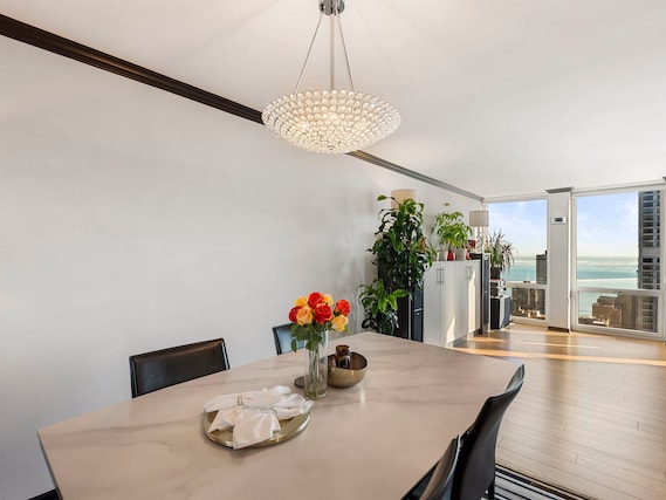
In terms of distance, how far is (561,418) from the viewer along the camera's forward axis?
2.75 m

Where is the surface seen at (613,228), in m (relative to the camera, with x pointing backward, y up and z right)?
(-5.56, 0.34, 4.61)

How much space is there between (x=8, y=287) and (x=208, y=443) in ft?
4.76

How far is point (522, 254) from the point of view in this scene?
6369 millimetres

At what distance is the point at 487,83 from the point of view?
2.32 meters

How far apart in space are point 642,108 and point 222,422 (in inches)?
141

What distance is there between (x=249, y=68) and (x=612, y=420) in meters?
3.78

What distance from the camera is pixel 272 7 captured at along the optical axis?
1.62 meters

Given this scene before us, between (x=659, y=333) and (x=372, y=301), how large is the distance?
16.0 ft

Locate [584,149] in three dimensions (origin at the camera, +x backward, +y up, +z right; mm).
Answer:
(-3678, 1091, 2730)

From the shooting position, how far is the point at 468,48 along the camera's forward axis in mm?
1929

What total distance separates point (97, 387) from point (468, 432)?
2.00m

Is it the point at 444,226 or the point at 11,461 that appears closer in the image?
the point at 11,461

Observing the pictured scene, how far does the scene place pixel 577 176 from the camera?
4873 millimetres

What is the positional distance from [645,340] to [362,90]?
5.91 meters

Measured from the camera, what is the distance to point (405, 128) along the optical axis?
3.15 metres

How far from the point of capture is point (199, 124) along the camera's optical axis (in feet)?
8.07

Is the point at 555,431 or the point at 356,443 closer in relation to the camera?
the point at 356,443

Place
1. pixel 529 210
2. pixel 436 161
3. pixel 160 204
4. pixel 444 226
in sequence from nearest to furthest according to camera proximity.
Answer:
pixel 160 204
pixel 436 161
pixel 444 226
pixel 529 210

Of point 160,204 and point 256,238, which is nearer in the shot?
point 160,204

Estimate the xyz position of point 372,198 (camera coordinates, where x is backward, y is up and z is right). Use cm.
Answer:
(-408, 62, 48)

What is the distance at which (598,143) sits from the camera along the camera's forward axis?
3.48m

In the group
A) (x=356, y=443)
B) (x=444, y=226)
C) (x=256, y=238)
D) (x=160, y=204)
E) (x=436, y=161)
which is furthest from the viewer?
(x=444, y=226)
